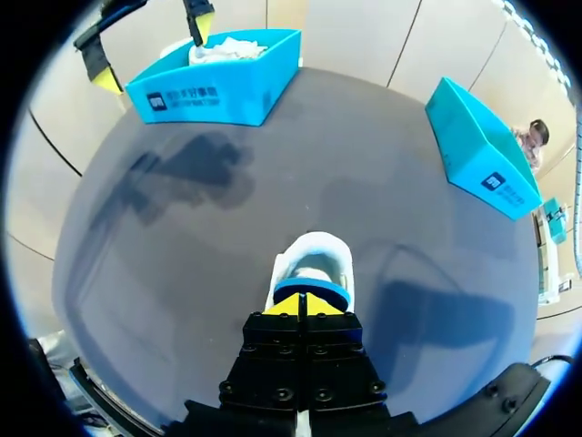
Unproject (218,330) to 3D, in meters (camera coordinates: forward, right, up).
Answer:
(0.203, -0.110, -0.137)

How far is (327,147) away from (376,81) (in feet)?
1.977

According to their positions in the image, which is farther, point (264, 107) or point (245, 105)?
point (264, 107)

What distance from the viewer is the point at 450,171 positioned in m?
0.314

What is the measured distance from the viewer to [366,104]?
0.387 m

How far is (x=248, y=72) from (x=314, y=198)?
0.226 metres

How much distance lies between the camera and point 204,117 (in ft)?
1.033

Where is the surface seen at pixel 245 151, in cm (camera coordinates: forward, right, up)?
(30.2, -10.1, 12.4)

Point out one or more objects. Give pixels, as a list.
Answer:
- blue insole (312,289)

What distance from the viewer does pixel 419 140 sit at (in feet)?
1.177

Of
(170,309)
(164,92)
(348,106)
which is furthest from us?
(348,106)

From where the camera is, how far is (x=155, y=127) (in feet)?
1.063

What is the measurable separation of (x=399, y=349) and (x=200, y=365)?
0.281 meters

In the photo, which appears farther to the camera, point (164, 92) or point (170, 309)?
point (164, 92)

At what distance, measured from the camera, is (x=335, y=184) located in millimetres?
291

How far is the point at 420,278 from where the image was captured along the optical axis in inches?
9.72

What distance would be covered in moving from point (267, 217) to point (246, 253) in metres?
0.058

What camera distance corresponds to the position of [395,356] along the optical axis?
8.00 inches
